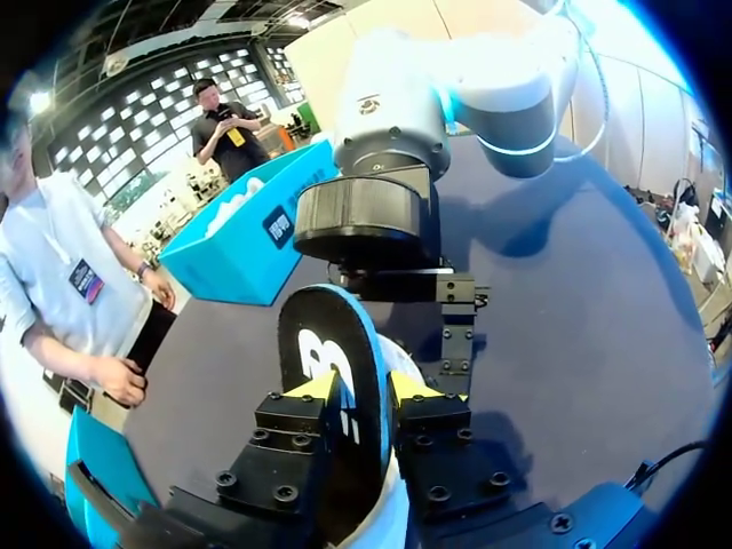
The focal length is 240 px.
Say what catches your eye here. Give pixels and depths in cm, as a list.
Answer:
- upright insole [328,344]: 11.9 cm

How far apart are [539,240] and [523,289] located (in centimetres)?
9.0

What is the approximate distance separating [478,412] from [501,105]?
244mm

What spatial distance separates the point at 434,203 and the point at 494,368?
0.486ft

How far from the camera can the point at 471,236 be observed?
0.30 meters

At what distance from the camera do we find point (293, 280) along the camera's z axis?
373 millimetres

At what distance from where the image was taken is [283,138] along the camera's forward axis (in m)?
2.96

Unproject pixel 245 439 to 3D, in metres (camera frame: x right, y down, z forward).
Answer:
(-0.132, 0.177, 0.202)

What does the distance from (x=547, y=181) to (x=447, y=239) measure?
26.2 centimetres

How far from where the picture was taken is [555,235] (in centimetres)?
24.4

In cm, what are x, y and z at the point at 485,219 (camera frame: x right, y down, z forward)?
(17.8, -9.0, 31.5)

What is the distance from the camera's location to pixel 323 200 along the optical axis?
3.96 inches

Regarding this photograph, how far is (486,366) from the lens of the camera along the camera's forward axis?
0.18 metres

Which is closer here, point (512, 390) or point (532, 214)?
point (512, 390)

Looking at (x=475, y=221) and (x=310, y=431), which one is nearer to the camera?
(x=310, y=431)

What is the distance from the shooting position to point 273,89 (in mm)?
5220

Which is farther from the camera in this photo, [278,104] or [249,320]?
[278,104]

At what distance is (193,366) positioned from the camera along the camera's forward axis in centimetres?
31.5
